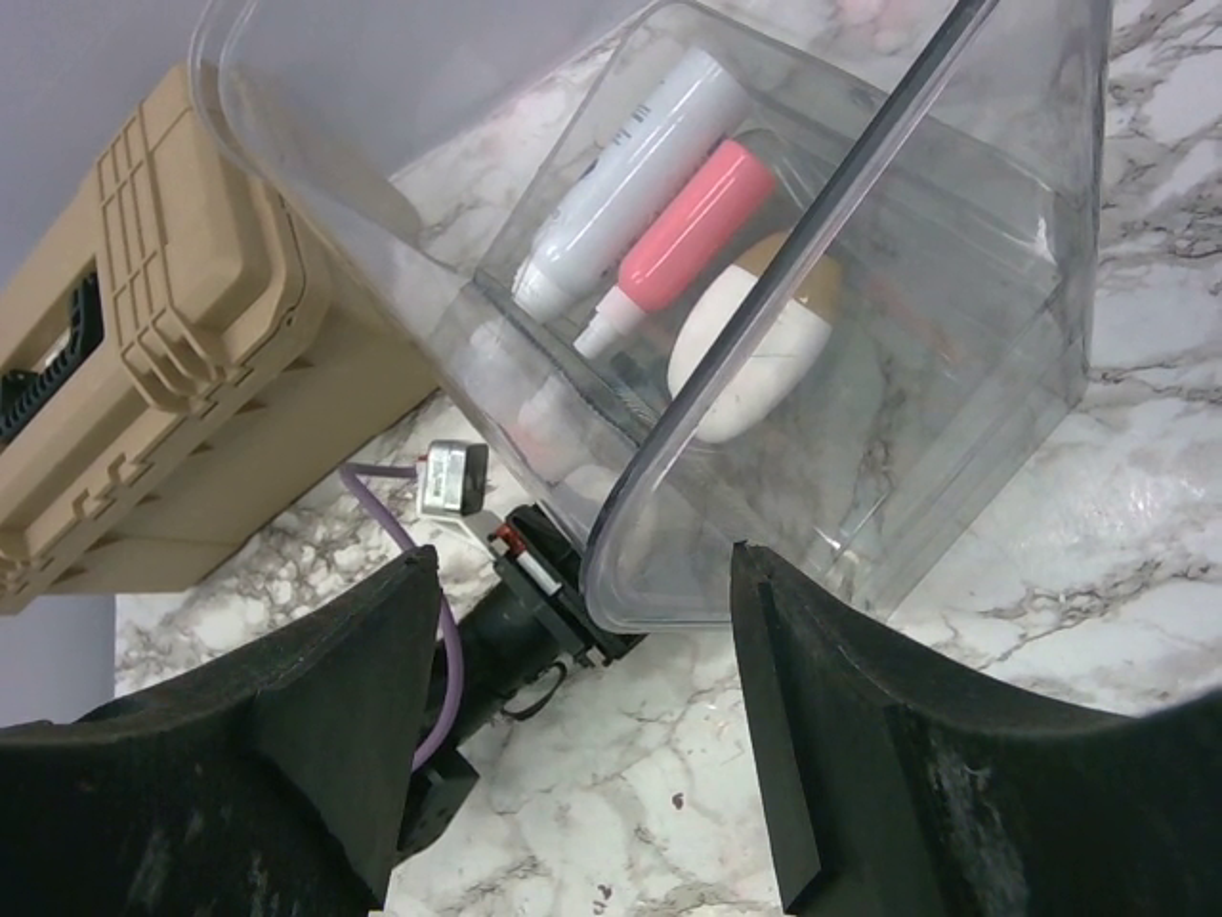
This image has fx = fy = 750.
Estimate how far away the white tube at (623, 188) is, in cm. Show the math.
Actual size: about 14.9 cm
Edges: (522, 307), (725, 71)
Size in pixels = sqrt((725 - 522)^2 + (307 - 71)^2) = 311 px
Depth = focal length * actual size / size in pixels = 750 * 14.9 / 311 = 35.9 cm
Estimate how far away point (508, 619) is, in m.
0.427
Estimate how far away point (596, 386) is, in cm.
37.5
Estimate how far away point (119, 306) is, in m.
0.479
